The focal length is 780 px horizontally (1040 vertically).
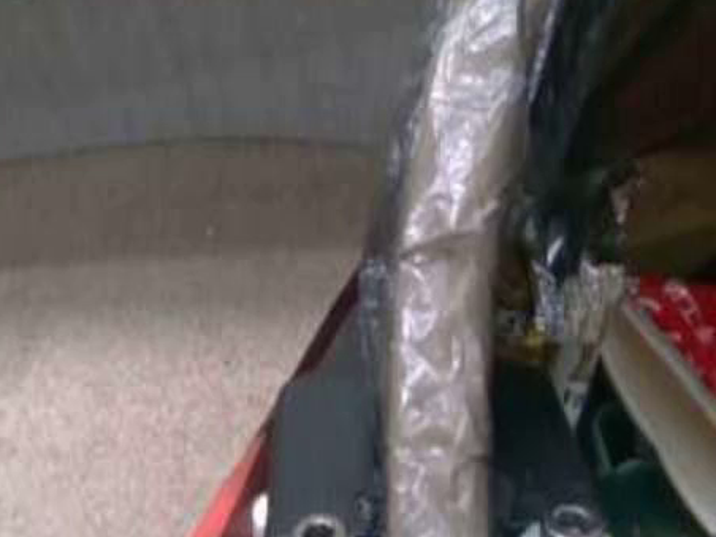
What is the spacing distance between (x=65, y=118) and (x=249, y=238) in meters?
0.14

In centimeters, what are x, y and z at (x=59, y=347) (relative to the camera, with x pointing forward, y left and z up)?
(49.3, 19.5, -3.9)

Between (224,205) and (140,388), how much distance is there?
4.80 inches

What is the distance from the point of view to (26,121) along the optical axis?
538 mm

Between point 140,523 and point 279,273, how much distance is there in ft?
0.50

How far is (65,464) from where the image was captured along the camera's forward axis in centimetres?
45.0

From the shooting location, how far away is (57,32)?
47.7cm

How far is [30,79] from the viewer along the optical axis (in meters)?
0.51

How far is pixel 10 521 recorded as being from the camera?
434 millimetres

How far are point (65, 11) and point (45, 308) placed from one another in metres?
0.15

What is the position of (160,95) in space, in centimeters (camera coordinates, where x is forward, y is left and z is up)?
(52.4, 13.4, 8.7)

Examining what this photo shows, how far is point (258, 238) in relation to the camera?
524 mm

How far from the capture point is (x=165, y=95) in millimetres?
524

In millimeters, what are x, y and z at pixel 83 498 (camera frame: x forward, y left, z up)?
(437, 160, -101)

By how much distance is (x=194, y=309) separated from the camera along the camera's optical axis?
49.9cm

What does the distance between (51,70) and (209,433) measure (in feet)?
0.69

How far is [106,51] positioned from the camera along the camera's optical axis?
1.604 ft
